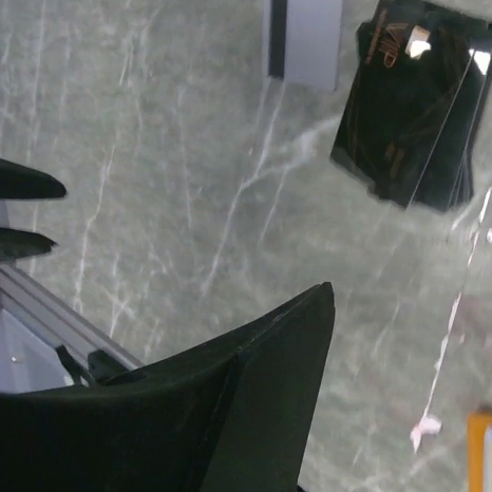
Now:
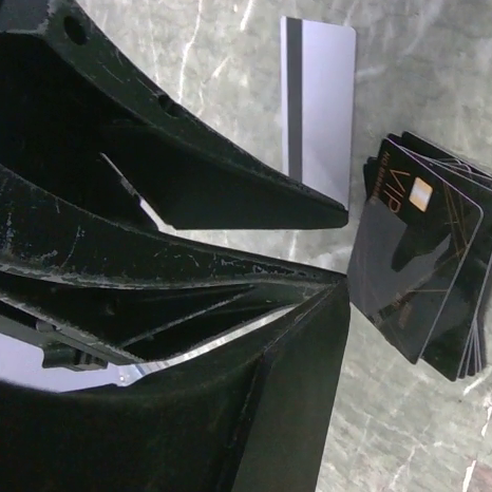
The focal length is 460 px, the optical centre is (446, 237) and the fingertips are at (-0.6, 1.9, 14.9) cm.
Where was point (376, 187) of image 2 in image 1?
[371, 48]
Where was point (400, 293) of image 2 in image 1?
[393, 143]
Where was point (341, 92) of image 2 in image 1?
out of view
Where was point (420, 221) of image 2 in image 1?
[414, 69]
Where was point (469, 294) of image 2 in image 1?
[461, 127]
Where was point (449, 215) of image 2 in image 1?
[443, 58]
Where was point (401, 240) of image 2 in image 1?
[394, 93]
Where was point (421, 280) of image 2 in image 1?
[414, 124]
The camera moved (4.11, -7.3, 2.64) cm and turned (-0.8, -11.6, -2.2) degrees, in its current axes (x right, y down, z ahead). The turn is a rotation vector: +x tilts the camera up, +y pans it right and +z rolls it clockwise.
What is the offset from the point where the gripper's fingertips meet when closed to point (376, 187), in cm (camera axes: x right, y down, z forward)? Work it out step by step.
Same point in image 1: (371, 48)
Lens distortion: small
Without the rotation = (371, 48) rotated by (0.8, 11.6, 2.2) degrees = (472, 42)
Shift in y = 42 - 187 = -145 px
Pixels from centre = 42 - 237 = -195 px
Depth = (focal length · move down - pixels from centre · move ahead) / shift = (460 · (-7.3) - (-195) · 2.64) / (-145) = (-3358 - (-514.8)) / (-145) = -2843.2 / (-145) = 19.6 cm
Right of the camera = (x - centre x) · depth / focal length = (376 - 446) · 19.6 / 460 = -3.0 cm
Down from the camera = (y - centre y) · depth / focal length = (187 - 237) · 19.6 / 460 = -2.1 cm
Offset = (right, down, depth) - fingertips = (-3.0, -2.1, 19.6) - (-0.6, 1.9, 14.9) = (-2.4, -4.0, 4.7) cm
Would closing now pinch that exact spot? no
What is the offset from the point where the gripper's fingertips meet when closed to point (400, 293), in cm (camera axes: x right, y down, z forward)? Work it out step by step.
Same point in image 1: (393, 143)
Lens distortion: small
Without the rotation = (393, 143) rotated by (0.8, 11.6, 2.2) degrees = (490, 136)
Shift in y = 136 - 293 = -157 px
Pixels from centre = 136 - 237 = -101 px
Depth = (focal length · move down - pixels from centre · move ahead) / shift = (460 · (-7.3) - (-101) · 2.64) / (-157) = (-3358 - (-266.64)) / (-157) = -3091.36 / (-157) = 19.7 cm
Right of the camera = (x - centre x) · depth / focal length = (400 - 446) · 19.7 / 460 = -2.0 cm
Down from the camera = (y - centre y) · depth / focal length = (293 - 237) · 19.7 / 460 = 2.4 cm
Offset = (right, down, depth) - fingertips = (-2.0, 2.4, 19.7) - (-0.6, 1.9, 14.9) = (-1.4, 0.5, 4.8) cm
Would closing now pinch that exact spot? no
